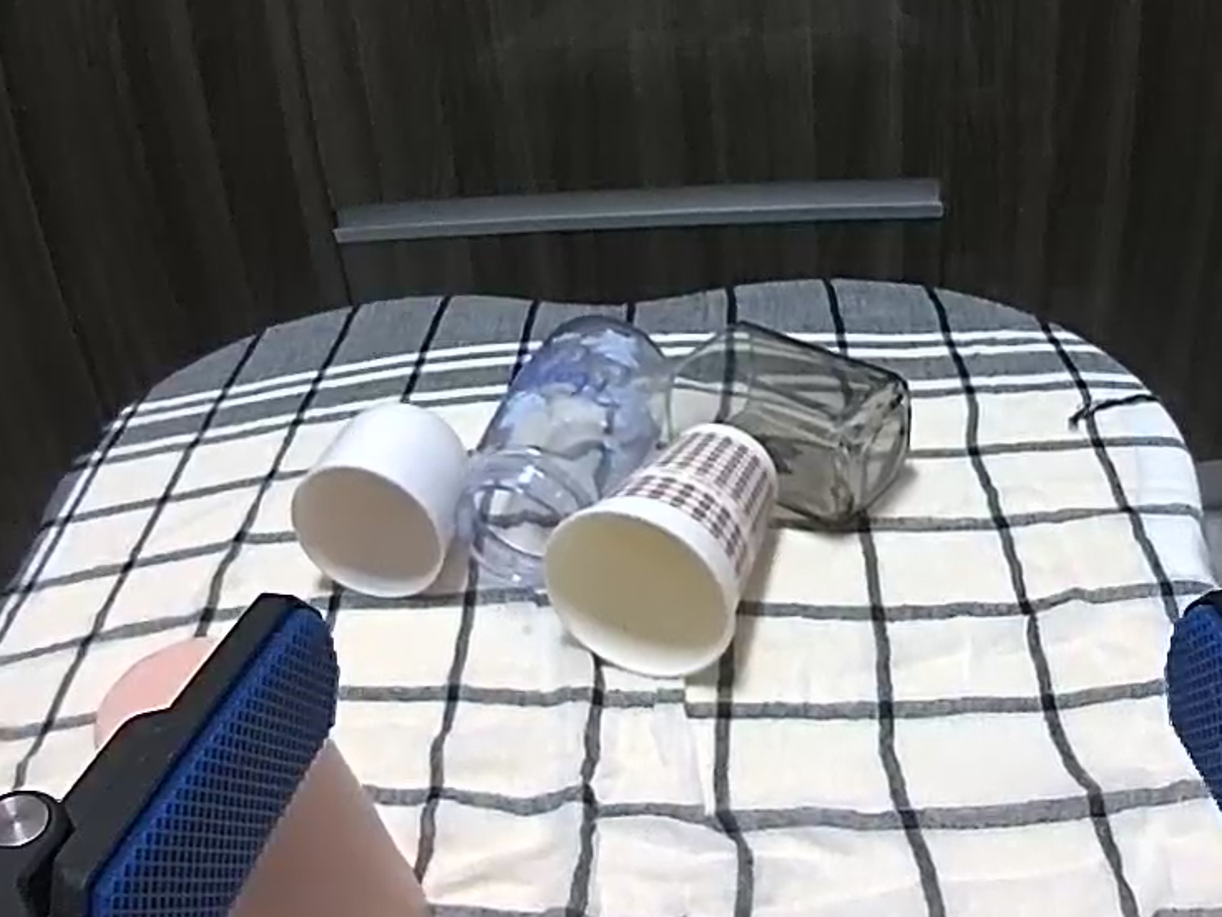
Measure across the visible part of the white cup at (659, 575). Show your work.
Actual size ≈ 9.6 cm
Opposite edges: (574, 637), (773, 493)
Size in the image = √((773 − 574)² + (637 − 493)²) = 246 px
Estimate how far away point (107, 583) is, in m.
0.405
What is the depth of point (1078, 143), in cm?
91.4
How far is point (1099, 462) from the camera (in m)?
0.467
